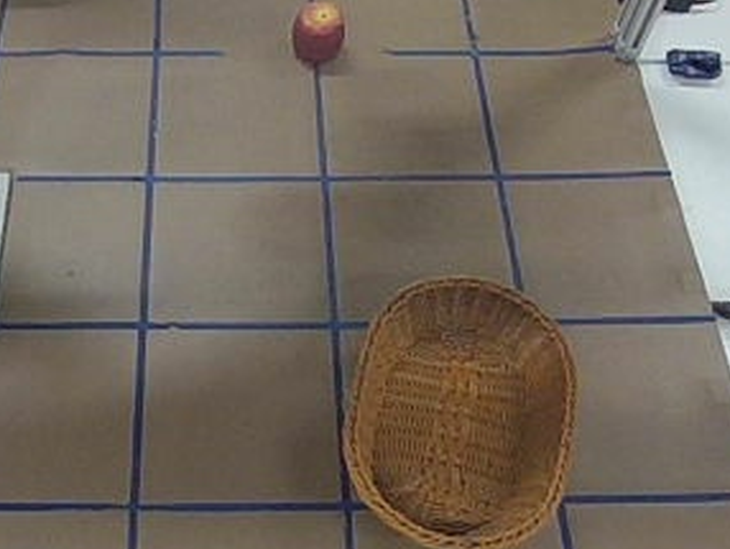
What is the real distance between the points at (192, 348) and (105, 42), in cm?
56.7
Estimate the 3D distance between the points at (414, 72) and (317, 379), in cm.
54.5
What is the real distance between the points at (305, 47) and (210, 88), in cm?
15.0
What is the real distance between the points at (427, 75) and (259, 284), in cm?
45.2
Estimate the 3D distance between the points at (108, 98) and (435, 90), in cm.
47.9
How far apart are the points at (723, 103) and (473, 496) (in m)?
0.854
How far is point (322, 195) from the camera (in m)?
1.285
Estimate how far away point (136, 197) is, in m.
1.280
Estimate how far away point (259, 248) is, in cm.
124.2
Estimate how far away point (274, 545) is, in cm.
103.9
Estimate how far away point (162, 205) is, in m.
1.274
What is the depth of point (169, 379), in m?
1.144
